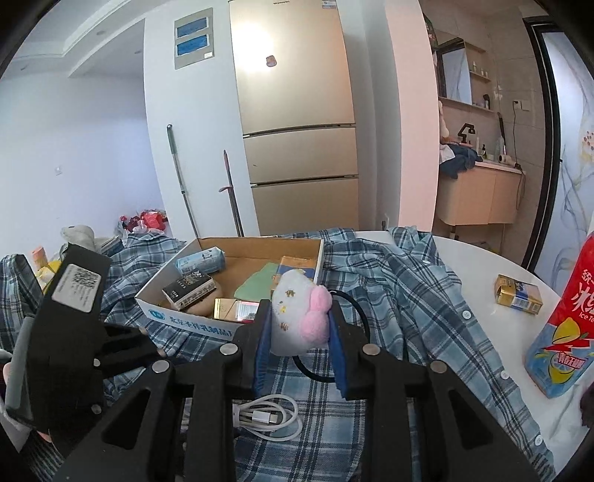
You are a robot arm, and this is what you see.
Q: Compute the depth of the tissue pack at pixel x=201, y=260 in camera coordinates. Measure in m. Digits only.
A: 0.336
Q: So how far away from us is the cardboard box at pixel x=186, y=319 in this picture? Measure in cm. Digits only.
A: 23.8
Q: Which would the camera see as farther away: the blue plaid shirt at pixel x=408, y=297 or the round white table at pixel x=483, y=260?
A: round white table
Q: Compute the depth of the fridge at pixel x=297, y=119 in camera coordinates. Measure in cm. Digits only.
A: 90.8
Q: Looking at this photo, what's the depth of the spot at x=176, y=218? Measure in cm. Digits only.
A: 172.9
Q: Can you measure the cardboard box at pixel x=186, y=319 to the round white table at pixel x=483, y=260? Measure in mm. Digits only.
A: 492
